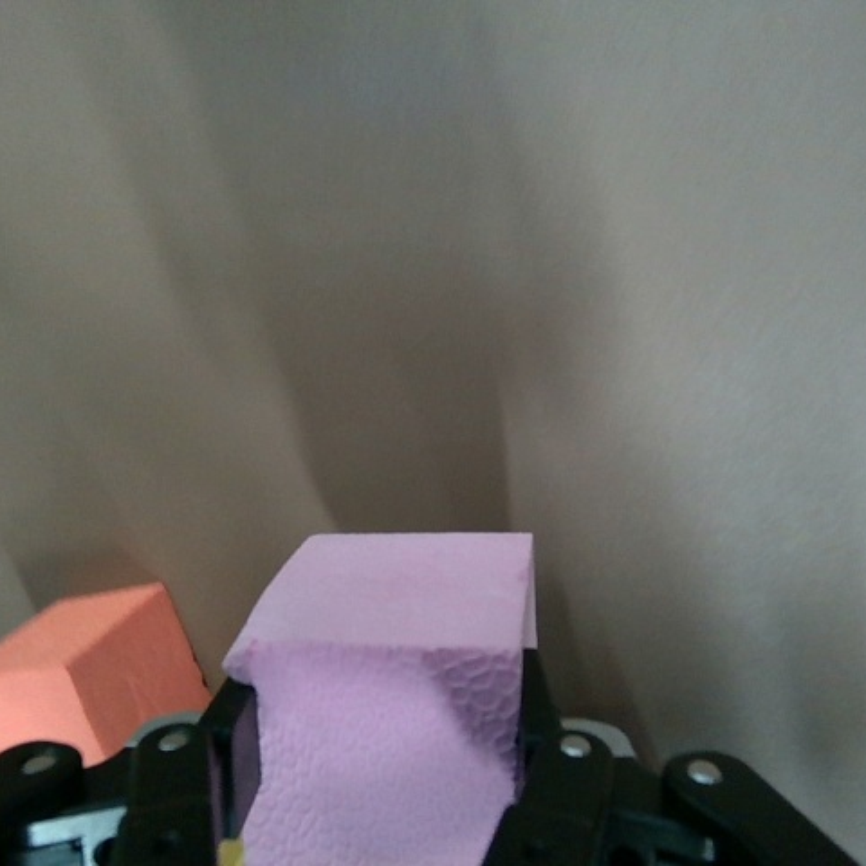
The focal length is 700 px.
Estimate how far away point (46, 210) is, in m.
0.251
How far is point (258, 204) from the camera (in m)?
0.231
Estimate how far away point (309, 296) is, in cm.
23.7
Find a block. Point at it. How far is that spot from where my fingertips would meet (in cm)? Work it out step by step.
Where the fingertips would meet: at (392, 705), depth ≈ 16.4 cm
Block: at (377, 650), depth ≈ 13.1 cm
Ahead = object depth − fingertip depth = 13.1 − 16.4 = -3.3 cm
Right of the fingertips ≈ -0.1 cm
Down from the fingertips ≈ -2.3 cm
Distance = √(ahead² + right² + down²) = √((-3.3)² + (-0.1)² + (-2.3)²) = 4.0 cm
